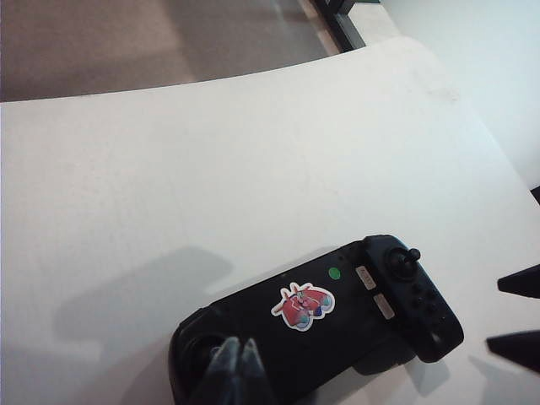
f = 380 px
Relative to my fingers, the red cartoon sticker at pixel [306, 303] is on my right.
Counting only the direction the gripper points, the red cartoon sticker at pixel [306, 303] is ahead of the jaw tips by 14.5 cm.
